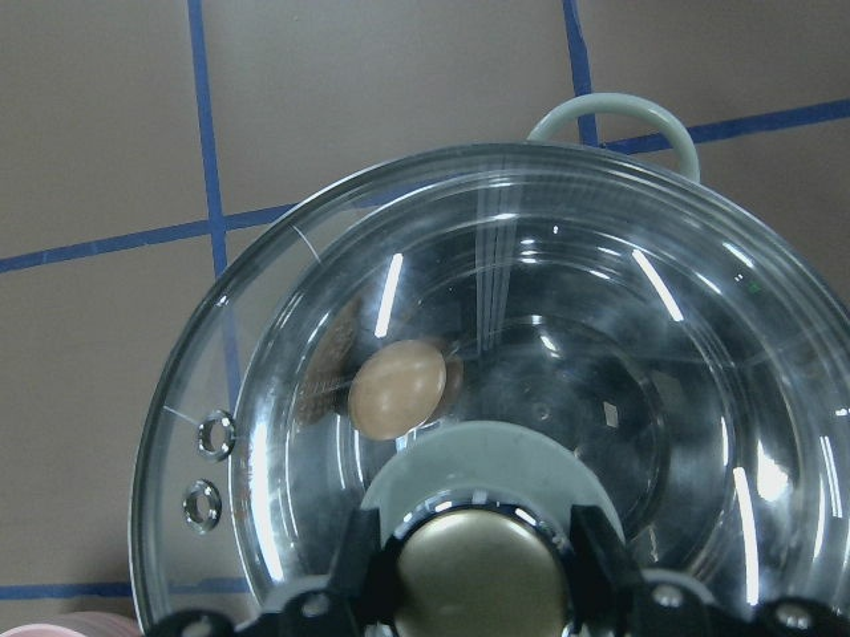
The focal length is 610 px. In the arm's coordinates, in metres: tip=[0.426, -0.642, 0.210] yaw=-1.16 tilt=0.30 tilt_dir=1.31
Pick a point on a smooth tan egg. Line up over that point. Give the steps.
Smooth tan egg: at (400, 385)
Where the gripper would land: (474, 545)
Error right in the picture: about -0.058 m
Error up in the picture: about 0.039 m
Picture right, in the arm's axes = (cos(yaw), sin(yaw)) = (cos(-1.16), sin(-1.16)) = (0.399, -0.917)
Picture up, in the arm's axes = (-sin(yaw), cos(yaw)) = (0.917, 0.399)
Move = error right * picture right + error up * picture up = -0.058 * (0.399, -0.917) + 0.039 * (0.917, 0.399) = (0.013, 0.069) m
New position = tip + move = (0.426, -0.642) + (0.013, 0.069) = (0.439, -0.573) m
Distance to move = sqrt(0.013^2 + 0.069^2) = 0.070 m
Already lined up (within 0.02 m)? 0.070 >= 0.02, so no
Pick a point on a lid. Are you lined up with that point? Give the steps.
Lid: at (574, 295)
Where the gripper would land: (474, 545)
Error right in the picture: about 0.027 m
Error up in the picture: about 0.078 m
Picture right, in the arm's axes = (cos(yaw), sin(yaw)) = (cos(-1.16), sin(-1.16)) = (0.399, -0.917)
Picture up, in the arm's axes = (-sin(yaw), cos(yaw)) = (0.917, 0.399)
Move = error right * picture right + error up * picture up = 0.027 * (0.399, -0.917) + 0.078 * (0.917, 0.399) = (0.082, 0.006) m
New position = tip + move = (0.426, -0.642) + (0.082, 0.006) = (0.508, -0.636) m
Distance to move = sqrt(0.082^2 + 0.006^2) = 0.082 m
Lined up (within 0.02 m)? 0.082 >= 0.02, so no
